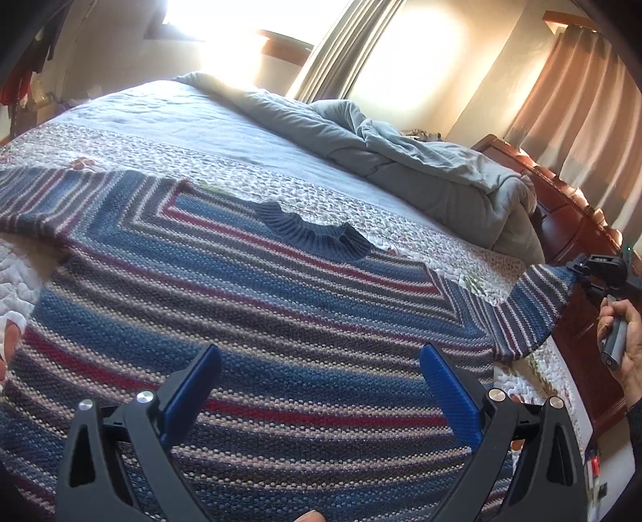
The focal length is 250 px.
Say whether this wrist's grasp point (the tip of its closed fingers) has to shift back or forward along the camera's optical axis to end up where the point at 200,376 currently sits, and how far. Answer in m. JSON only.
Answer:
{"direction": "back", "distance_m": 0.044}

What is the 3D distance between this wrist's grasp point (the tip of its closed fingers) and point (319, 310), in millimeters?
109

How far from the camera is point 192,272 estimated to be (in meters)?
0.20

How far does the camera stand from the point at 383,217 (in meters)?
0.54

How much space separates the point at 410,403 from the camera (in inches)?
7.67

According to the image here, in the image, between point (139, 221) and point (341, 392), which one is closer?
point (341, 392)

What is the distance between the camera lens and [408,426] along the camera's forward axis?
0.17m

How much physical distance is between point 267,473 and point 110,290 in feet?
0.59

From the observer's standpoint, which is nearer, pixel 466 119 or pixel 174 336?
pixel 174 336

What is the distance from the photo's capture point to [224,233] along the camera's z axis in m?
0.27

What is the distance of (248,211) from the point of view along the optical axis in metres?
0.32

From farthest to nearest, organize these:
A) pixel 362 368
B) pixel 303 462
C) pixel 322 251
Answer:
pixel 322 251
pixel 362 368
pixel 303 462

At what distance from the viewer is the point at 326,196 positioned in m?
0.52

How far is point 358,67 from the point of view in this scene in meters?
1.22

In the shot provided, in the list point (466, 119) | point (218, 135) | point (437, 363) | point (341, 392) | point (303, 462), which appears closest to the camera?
point (437, 363)

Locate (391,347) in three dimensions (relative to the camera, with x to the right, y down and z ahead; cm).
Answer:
(7.3, 7.8, 23.9)

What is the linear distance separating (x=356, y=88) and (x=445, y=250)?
58.86 inches

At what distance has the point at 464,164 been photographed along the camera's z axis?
2.275 ft

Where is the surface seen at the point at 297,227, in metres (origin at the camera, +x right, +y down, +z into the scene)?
(-0.032, -0.063, 0.345)

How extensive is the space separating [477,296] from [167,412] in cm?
53.7

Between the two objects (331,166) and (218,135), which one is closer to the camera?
(218,135)

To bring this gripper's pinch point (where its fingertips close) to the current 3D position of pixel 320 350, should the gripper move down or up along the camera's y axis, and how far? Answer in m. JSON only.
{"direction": "down", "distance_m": 0.033}

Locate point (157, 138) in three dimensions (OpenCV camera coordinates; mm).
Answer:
(-393, -321, 429)

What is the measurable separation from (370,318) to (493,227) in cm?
70.3

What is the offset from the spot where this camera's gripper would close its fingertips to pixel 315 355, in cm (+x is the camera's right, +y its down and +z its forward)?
(-0.4, 3.6, 6.8)

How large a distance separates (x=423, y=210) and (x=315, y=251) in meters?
0.57

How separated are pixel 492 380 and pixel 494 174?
86.9cm
